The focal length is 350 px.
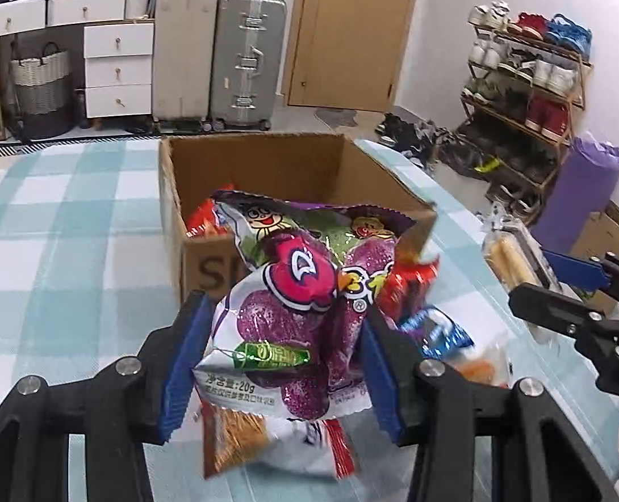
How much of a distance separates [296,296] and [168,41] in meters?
2.123

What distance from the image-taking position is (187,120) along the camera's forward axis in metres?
2.040

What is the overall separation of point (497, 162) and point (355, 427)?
188.7 centimetres

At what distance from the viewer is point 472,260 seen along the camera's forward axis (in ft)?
1.687

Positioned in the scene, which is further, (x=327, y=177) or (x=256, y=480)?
(x=327, y=177)

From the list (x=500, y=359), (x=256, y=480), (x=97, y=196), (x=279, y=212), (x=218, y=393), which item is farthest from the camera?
(x=97, y=196)

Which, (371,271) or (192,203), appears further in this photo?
(192,203)

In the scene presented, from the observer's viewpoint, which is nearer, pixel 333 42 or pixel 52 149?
pixel 52 149

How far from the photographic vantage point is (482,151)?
2.292m

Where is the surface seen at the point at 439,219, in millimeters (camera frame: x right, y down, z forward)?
(231, -51, 596)

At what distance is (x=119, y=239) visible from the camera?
1.386ft

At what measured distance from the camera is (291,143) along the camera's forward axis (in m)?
0.441

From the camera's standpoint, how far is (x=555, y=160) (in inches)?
77.00

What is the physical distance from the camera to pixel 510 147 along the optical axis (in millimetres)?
2217

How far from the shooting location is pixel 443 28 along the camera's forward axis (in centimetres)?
279.4

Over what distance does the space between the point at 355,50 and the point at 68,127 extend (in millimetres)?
2683

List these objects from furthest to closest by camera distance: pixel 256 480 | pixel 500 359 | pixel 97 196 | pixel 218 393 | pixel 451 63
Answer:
1. pixel 451 63
2. pixel 97 196
3. pixel 500 359
4. pixel 256 480
5. pixel 218 393

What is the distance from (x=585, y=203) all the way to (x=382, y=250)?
87.52 inches

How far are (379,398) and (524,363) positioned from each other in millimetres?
392

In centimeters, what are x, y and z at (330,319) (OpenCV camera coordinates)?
(0.7, 2.3, 11.6)

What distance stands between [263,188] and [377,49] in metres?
3.414

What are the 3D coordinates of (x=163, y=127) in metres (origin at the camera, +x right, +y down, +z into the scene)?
(-0.920, -0.770, 1.989)

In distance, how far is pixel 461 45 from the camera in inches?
104.13
